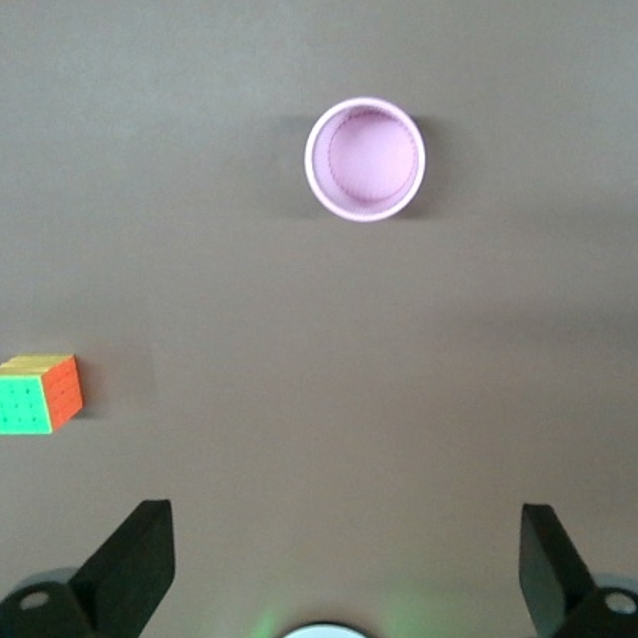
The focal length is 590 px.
- Is the gap between the fingertips and the pink cup near (364, 151) smaller than 6.7 in? Yes or no?
- no
